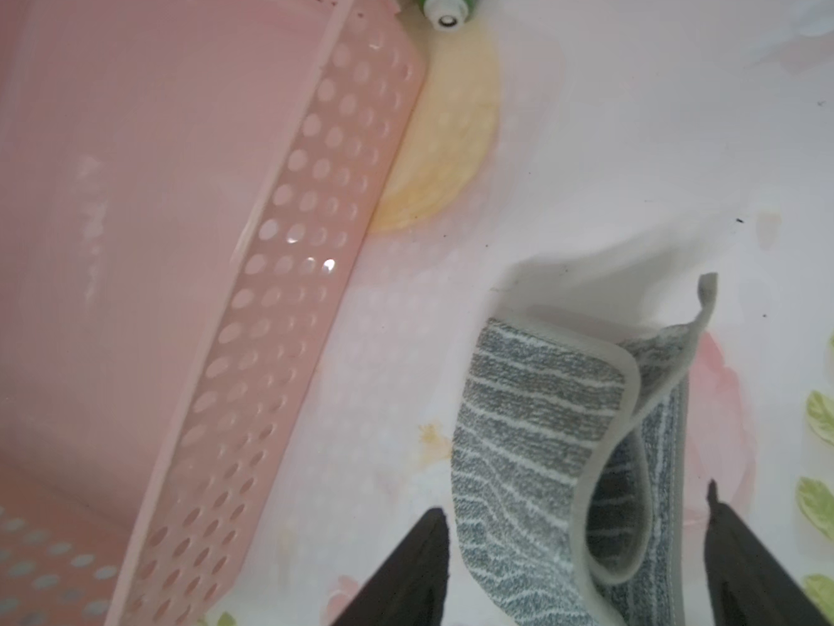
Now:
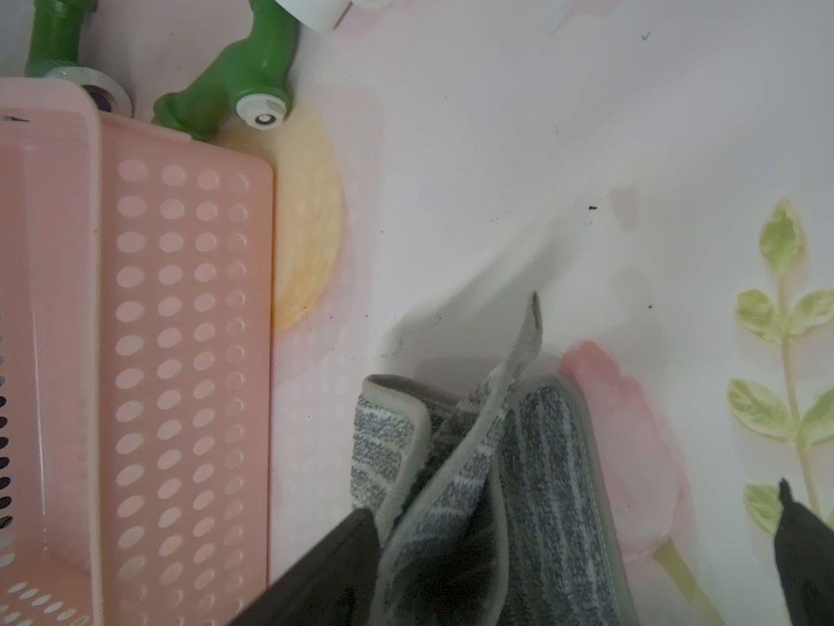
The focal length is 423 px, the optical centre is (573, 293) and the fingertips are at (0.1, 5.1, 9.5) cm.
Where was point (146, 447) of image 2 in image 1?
[251, 308]
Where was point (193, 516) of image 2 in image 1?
[251, 397]
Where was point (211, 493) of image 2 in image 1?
[271, 377]
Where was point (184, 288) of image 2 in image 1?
[336, 155]
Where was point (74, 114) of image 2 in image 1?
out of view
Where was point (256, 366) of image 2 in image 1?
[345, 258]
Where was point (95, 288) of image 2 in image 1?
[297, 126]
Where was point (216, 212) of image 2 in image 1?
[383, 91]
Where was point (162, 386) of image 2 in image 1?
[284, 248]
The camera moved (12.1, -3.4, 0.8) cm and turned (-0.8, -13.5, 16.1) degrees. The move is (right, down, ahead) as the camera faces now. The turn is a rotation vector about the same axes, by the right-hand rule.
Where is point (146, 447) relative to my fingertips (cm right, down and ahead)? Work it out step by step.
In image 1: (251, 308)
Lens distortion: small
Without the rotation = (251, 308) rotated by (0.8, 13.5, -16.1) degrees = (399, 365)
Parallax in x = 399 - 146 = 253 px
Pixels from centre = 399 - 573 = -174 px
Depth = (focal length · move right - pixels from centre · move ahead) / parallax = (423 · 12.1 - (-174) · 0.8) / 253 = (5118.3 - (-139.2)) / 253 = 5257.5 / 253 = 20.8 cm
Right of the camera ≈ -21.1 cm
Down from the camera ≈ 7.1 cm
From the fingertips = (right, down, depth) - fingertips = (-21.1, 7.1, 20.8) - (0.1, 5.1, 9.5) = (-21.2, 2.0, 11.3) cm
Would closing now pinch that exact spot? no
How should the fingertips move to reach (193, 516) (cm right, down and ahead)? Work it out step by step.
In image 1: (251, 397)
Lens distortion: small
Without the rotation = (251, 397) rotated by (0.8, 13.5, -16.1) degrees = (420, 440)
Parallax in x = 420 - 193 = 227 px
Pixels from centre = 420 - 573 = -153 px
Depth = (focal length · move right - pixels from centre · move ahead) / parallax = (423 · 12.1 - (-153) · 0.8) / 227 = (5118.3 - (-122.4)) / 227 = 5240.7 / 227 = 23.1 cm
Right of the camera ≈ -20.8 cm
Down from the camera ≈ 11.4 cm
From the fingertips = (right, down, depth) - fingertips = (-20.8, 11.4, 23.1) - (0.1, 5.1, 9.5) = (-20.9, 6.3, 13.6) cm
Would closing now pinch that exact spot? no
